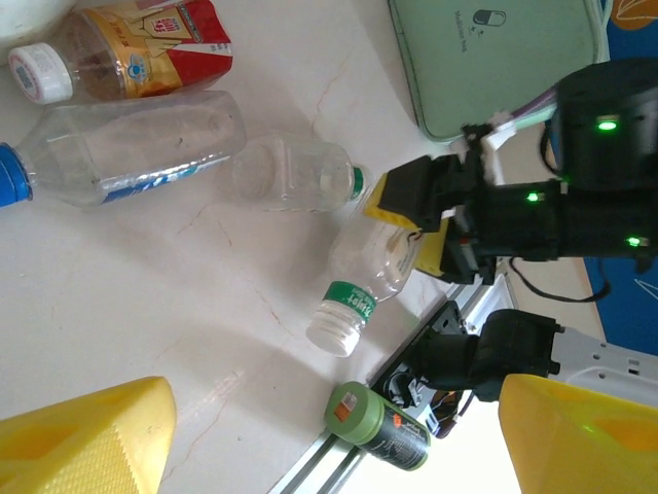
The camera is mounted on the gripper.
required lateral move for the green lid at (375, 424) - right
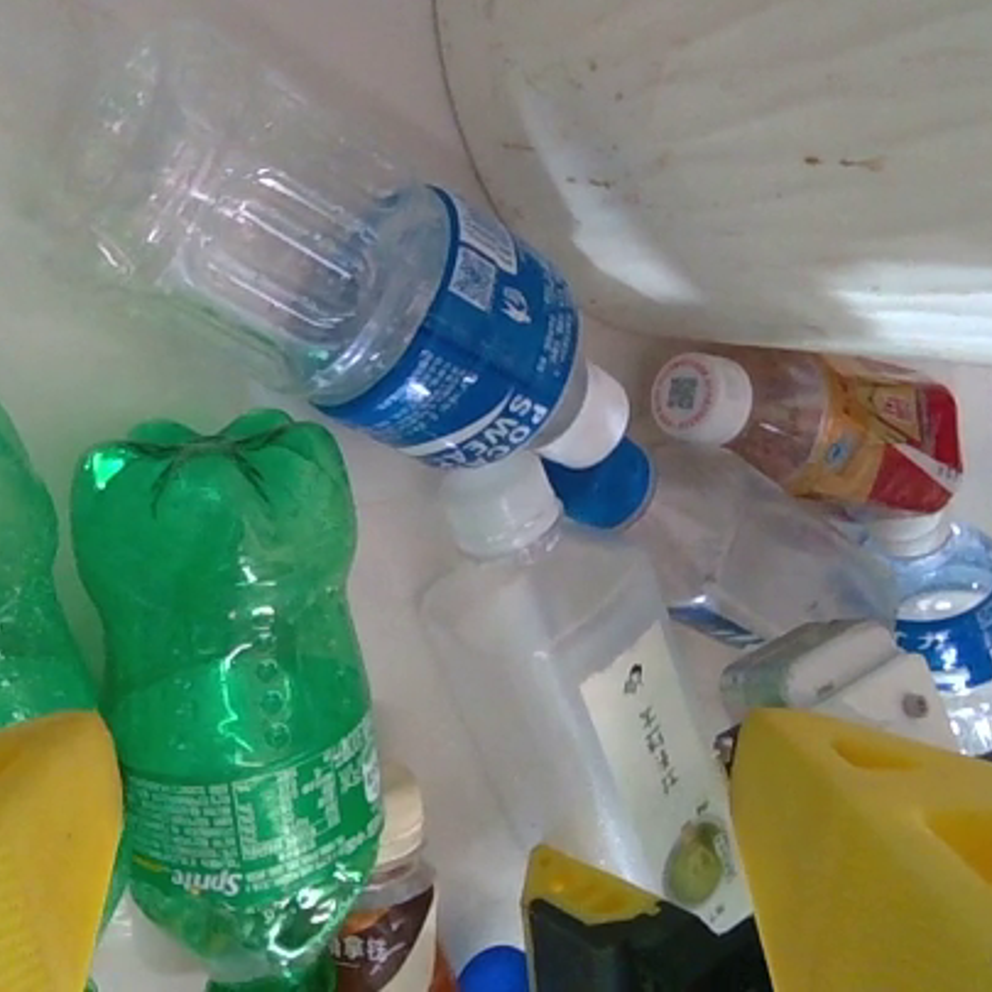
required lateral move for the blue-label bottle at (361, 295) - left
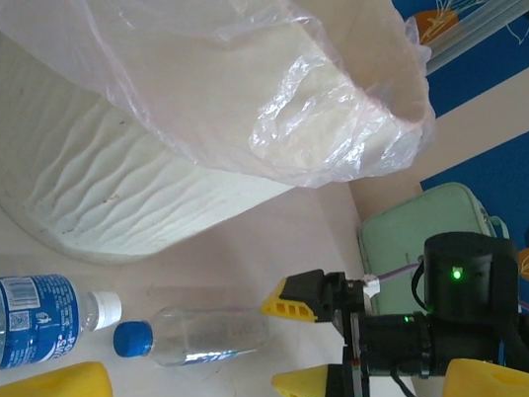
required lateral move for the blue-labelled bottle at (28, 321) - left
